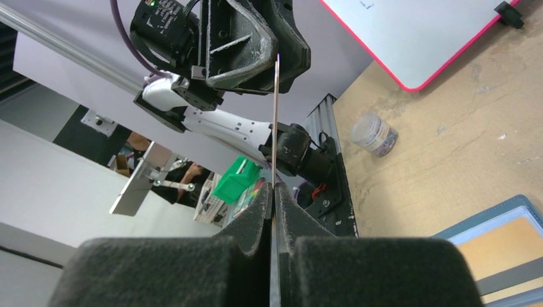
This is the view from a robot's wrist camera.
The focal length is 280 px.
depth at point (107, 146)	46.6in.
point (475, 222) depth estimate	10.9in.
point (50, 148) distance from viewpoint	107.3in.
